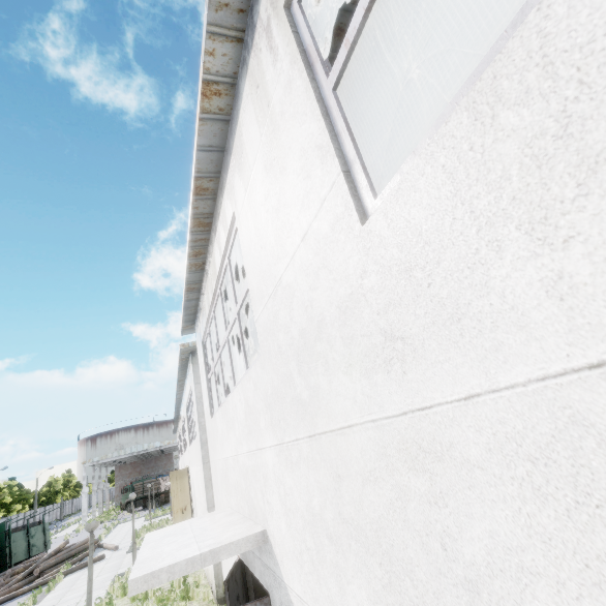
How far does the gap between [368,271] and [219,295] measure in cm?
507

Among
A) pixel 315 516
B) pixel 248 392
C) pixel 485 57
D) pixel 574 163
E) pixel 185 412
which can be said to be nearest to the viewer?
pixel 574 163

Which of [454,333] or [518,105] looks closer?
[518,105]

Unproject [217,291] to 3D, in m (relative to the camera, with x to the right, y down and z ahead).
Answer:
(-1.70, -0.24, 6.63)

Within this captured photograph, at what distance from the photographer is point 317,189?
2.23 m

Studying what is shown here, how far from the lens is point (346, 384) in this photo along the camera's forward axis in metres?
2.07

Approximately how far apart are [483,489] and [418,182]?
122cm

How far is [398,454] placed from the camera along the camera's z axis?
1646 millimetres

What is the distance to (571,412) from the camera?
92 centimetres

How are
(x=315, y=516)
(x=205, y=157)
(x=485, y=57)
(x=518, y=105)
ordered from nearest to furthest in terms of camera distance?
(x=518, y=105), (x=485, y=57), (x=315, y=516), (x=205, y=157)

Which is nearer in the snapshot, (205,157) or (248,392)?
(248,392)

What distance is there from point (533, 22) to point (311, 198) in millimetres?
1529

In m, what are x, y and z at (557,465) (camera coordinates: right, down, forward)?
(0.75, 0.48, 0.96)

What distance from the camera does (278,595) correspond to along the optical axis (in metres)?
3.85

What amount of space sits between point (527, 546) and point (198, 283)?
316 inches

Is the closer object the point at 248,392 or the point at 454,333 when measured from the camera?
the point at 454,333

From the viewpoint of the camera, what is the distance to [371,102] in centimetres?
488

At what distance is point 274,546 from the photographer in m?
3.86

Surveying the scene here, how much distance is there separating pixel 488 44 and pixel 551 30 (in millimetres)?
5119

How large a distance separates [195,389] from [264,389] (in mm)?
9662

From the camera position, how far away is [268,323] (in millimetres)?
3479

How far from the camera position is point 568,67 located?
2.80 ft

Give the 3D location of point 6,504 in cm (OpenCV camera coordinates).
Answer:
(-4878, 3308, 5653)
